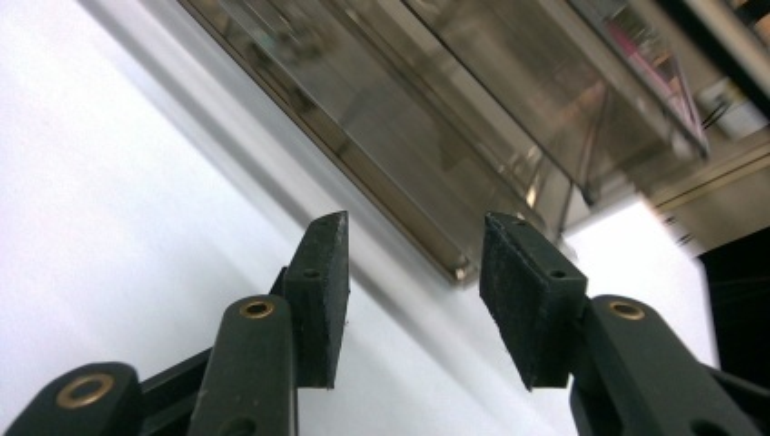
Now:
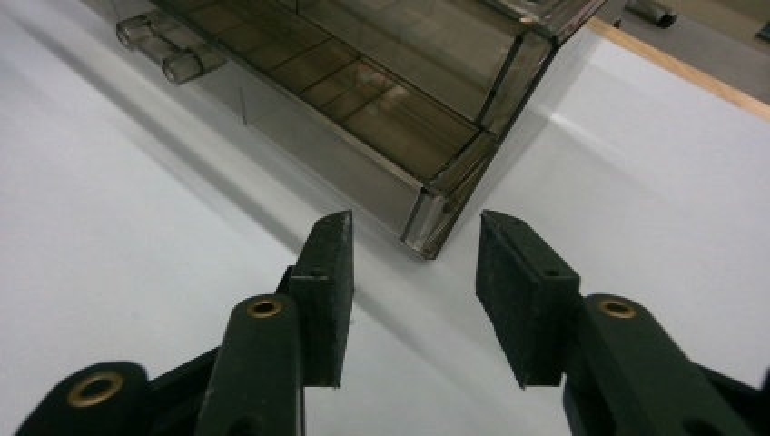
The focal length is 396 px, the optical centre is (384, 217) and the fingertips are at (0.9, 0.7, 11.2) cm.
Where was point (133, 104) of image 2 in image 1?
[140, 46]
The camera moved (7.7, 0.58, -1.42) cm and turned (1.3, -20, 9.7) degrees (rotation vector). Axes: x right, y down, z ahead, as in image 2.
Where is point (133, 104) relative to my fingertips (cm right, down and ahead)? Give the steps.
Same point in image 1: (140, 46)
Lens distortion: small
Without the rotation = (140, 46) rotated by (-1.3, 20, -9.7) degrees = (283, 106)
Shift in x = 283 - 133 = 150 px
Pixels from centre = 283 - 384 = -101 px
Depth = (focal length · move right - pixels from centre · move ahead) / shift = (396 · 7.7 - (-101) · (-1.42)) / 150 = (3049.2 - 143.42) / 150 = 2905.78 / 150 = 19.4 cm
Right of the camera = (x - centre x) · depth / focal length = (133 - 384) · 19.4 / 396 = -12.3 cm
Down from the camera = (y - centre y) · depth / focal length = (104 - 217) · 19.4 / 396 = -5.5 cm
Offset = (right, down, depth) - fingertips = (-12.3, -5.5, 19.4) - (0.9, 0.7, 11.2) = (-13.2, -6.2, 8.2) cm
If I closed now, would that point be between the fingertips? no
